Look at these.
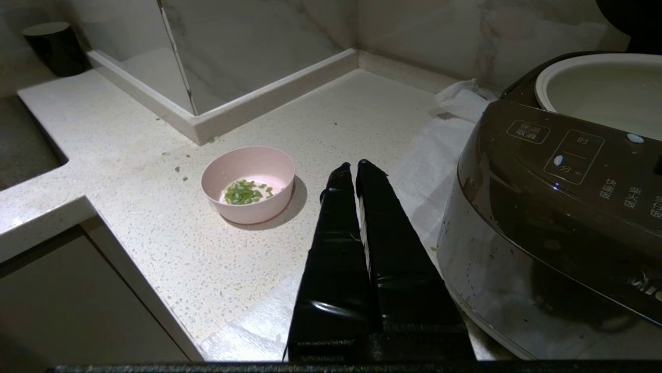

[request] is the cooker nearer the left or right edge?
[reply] Right.
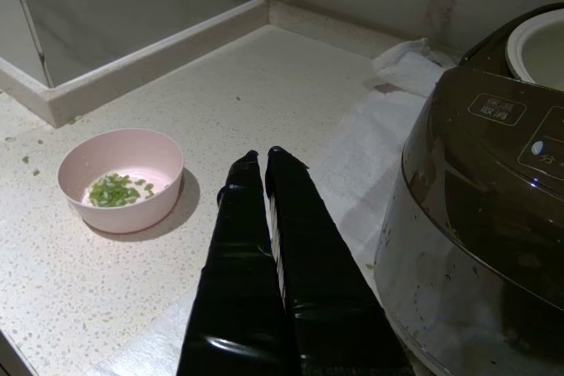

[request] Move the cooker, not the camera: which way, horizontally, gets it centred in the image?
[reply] Left.
